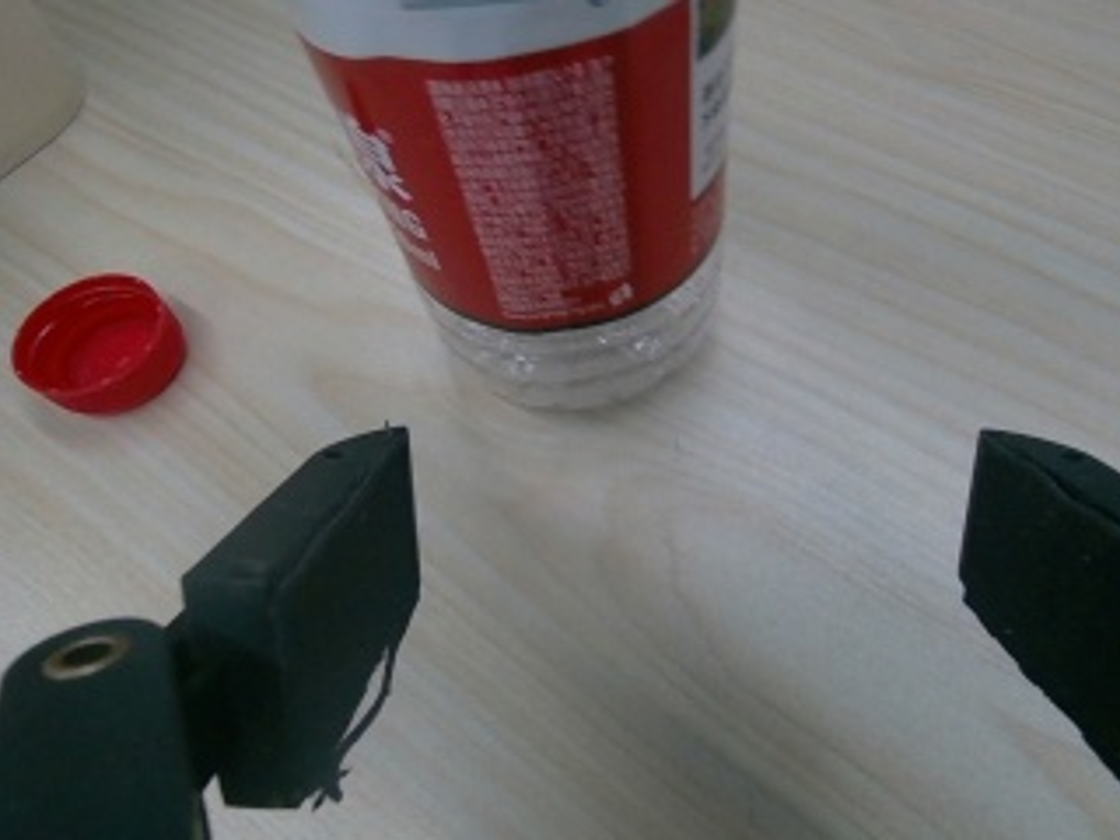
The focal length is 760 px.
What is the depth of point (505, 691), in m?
0.139
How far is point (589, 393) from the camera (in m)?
0.155
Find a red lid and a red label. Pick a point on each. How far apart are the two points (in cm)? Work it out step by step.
Red lid: at (99, 341), depth ≈ 17.7 cm
Red label: at (523, 152), depth ≈ 9.9 cm
Difference in the image plane ≈ 11.1 cm
Depth difference = 17.7 − 9.9 = 7.8 cm
Total distance = √(difference in the image plane² + depth difference²) = √(11.1² + 7.8²) = 13.6 cm
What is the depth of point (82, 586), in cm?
15.1
